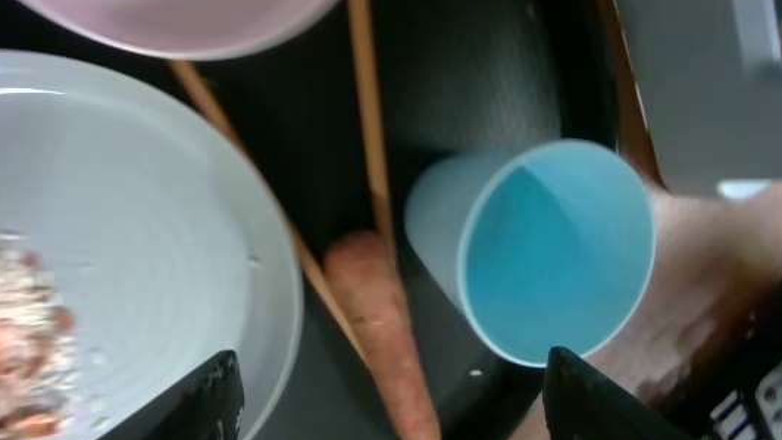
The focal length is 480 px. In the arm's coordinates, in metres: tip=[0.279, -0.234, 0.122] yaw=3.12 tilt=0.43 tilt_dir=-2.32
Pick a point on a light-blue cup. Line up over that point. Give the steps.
Light-blue cup: at (531, 221)
Where the gripper would land: (313, 240)
Offset right in the image ≈ 0.094 m
Offset up in the image ≈ 0.011 m
Image right, in the arm's axes = (cos(yaw), sin(yaw)) = (cos(3.12), sin(3.12)) = (-1.000, 0.022)
Image up, in the arm's axes = (-sin(yaw), cos(yaw)) = (-0.022, -1.000)
Move = offset right × image right + offset up × image up = 0.094 × (-1.000, 0.022) + 0.011 × (-0.022, -1.000) = (-0.094, -0.009) m
Goal = tip + move = (0.279, -0.234) + (-0.094, -0.009) = (0.185, -0.243) m
Distance to move = √((-0.094)² + (-0.009)²) = 0.094 m
Already lined up (within 0.02 m)? 0.094 ≥ 0.02, so no
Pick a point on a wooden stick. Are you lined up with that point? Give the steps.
Wooden stick: at (360, 13)
Where the gripper would land: (313, 240)
Offset right in the image ≈ 0.021 m
Offset up in the image ≈ 0.099 m
Image right, in the arm's axes = (cos(yaw), sin(yaw)) = (cos(3.12), sin(3.12)) = (-1.000, 0.022)
Image up, in the arm's axes = (-sin(yaw), cos(yaw)) = (-0.022, -1.000)
Move = offset right × image right + offset up × image up = 0.021 × (-1.000, 0.022) + 0.099 × (-0.022, -1.000) = (-0.023, -0.099) m
Goal = tip + move = (0.279, -0.234) + (-0.023, -0.099) = (0.256, -0.333) m
Distance to move = √((-0.023)² + (-0.099)²) = 0.102 m
Lined up (within 0.02 m)? 0.102 ≥ 0.02, so no
